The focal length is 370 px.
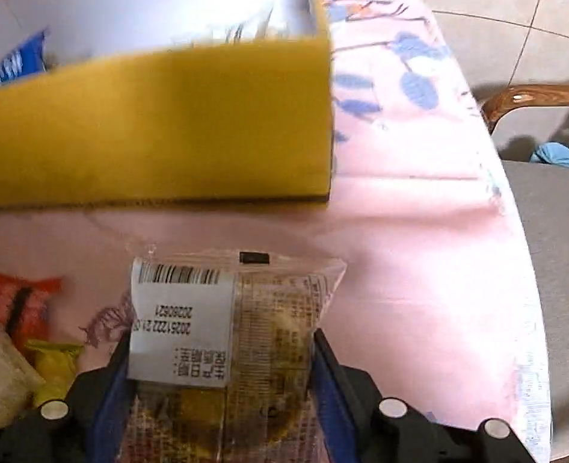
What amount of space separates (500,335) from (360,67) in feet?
0.735

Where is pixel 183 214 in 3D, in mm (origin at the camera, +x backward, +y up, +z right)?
(-226, 11, -63)

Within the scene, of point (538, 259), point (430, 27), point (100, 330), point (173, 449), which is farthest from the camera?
point (538, 259)

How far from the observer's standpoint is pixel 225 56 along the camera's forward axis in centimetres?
12.1

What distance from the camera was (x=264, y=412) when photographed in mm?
110

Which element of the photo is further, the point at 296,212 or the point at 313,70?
the point at 296,212

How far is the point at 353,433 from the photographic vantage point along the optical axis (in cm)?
7.2

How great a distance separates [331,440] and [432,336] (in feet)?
0.399

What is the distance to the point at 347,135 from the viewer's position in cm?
24.8

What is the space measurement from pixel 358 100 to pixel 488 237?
0.443 feet

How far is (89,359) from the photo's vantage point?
0.620 feet

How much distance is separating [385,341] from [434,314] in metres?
0.032

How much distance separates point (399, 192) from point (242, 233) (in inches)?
3.98

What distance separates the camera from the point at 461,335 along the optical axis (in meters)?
0.184

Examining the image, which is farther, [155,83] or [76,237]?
[76,237]

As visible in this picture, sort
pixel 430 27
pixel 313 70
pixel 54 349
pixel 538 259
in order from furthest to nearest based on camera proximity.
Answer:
1. pixel 538 259
2. pixel 430 27
3. pixel 54 349
4. pixel 313 70

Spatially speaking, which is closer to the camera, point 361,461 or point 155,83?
point 361,461

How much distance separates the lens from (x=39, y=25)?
29.8cm

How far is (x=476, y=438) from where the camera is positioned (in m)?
0.068

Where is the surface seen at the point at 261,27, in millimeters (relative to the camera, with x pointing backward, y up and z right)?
(-316, 195, -16)

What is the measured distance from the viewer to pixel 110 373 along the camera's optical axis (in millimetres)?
86

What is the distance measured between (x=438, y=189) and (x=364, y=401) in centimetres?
17.5

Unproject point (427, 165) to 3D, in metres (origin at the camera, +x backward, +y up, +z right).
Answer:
(-0.232, 0.044, 0.096)
